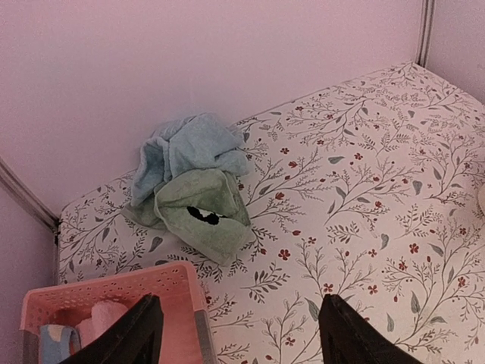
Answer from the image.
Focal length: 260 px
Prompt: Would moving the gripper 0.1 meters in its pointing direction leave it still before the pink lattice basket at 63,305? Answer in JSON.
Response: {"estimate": true}

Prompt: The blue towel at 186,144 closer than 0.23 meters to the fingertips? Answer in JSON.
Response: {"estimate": false}

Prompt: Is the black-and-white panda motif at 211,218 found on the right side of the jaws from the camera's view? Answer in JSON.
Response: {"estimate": false}

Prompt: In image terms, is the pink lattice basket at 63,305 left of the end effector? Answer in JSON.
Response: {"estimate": true}

